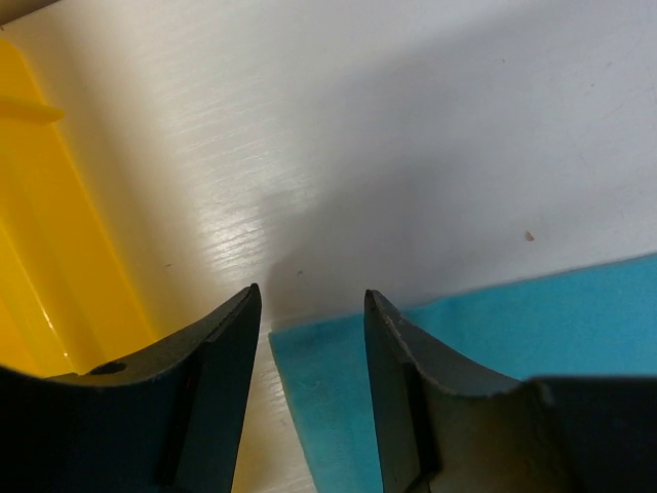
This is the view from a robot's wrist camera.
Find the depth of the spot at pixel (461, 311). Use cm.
That's 16.2 cm.
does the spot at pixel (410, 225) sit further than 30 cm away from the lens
no
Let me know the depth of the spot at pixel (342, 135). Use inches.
The spot at pixel (342, 135) sits about 6.0 in away.
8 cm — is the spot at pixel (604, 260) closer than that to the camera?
no
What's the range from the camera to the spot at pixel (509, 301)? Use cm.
16.1 cm, roughly.
